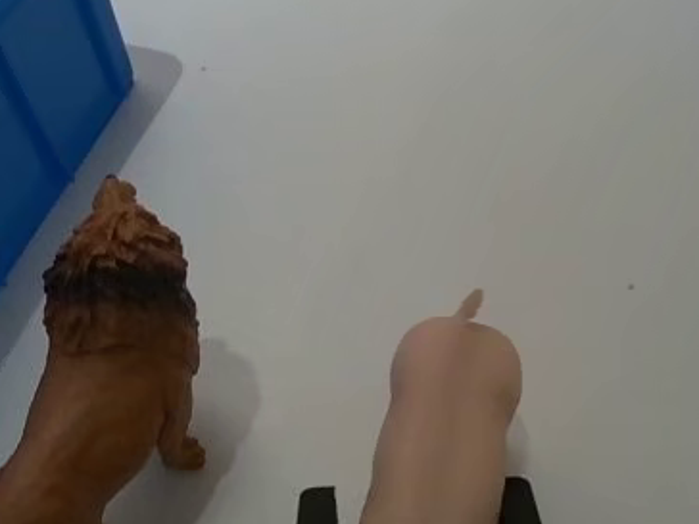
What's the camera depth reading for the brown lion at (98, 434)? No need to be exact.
15 cm.
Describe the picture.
A brown toy lion and a pink toy pig, seen from above, are on a white surface, with a blue plastic box at the upper left and black gripper tips at the bottom edge.
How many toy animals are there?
There are two toy animals.
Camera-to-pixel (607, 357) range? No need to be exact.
21 cm.
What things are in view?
A brown toy lion, a pink toy pig, part of a blue plastic box and two black gripper tips are in view.
